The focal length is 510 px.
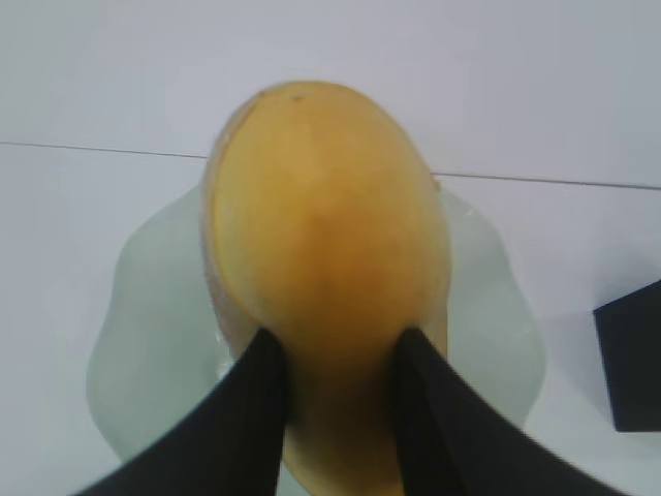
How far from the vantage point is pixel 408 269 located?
0.102 meters

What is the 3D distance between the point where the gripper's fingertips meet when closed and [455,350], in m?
0.171

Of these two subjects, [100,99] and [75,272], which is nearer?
[75,272]

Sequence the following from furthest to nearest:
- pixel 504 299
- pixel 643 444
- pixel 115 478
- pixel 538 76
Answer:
pixel 538 76
pixel 643 444
pixel 504 299
pixel 115 478

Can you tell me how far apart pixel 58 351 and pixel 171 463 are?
10.27 inches

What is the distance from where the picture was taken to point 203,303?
0.288 meters

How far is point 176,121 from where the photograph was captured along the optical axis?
34.9cm

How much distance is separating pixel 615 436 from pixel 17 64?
45.0 cm

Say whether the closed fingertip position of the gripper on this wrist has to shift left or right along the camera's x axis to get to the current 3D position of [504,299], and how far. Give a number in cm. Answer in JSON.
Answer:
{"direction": "right", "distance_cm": 8.6}

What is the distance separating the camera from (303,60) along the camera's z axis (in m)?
0.373

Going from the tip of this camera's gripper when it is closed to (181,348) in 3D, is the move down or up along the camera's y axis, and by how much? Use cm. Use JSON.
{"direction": "down", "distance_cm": 3.1}

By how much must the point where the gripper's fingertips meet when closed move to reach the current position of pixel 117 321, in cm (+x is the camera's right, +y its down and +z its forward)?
(-10.6, 1.2, 12.6)

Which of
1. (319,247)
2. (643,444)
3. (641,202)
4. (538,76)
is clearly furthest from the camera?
(538,76)

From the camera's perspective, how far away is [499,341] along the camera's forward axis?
0.848ft

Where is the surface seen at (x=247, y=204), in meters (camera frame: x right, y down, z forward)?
(-0.016, -0.005, 0.100)

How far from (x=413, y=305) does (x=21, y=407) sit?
0.266 meters

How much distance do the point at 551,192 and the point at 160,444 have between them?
1.052 feet

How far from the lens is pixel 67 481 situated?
0.870 feet

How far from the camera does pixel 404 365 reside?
0.333 feet

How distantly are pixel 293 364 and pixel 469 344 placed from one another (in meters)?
0.187

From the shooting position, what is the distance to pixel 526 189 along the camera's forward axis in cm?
34.0

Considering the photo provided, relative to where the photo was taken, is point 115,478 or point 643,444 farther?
point 643,444

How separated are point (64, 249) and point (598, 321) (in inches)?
12.76

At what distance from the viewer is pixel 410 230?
103 millimetres

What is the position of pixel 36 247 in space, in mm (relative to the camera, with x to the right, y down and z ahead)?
(-179, 10, 312)

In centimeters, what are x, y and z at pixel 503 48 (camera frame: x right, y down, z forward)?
(12.9, -13.7, 38.4)

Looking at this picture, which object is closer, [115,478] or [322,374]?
[115,478]
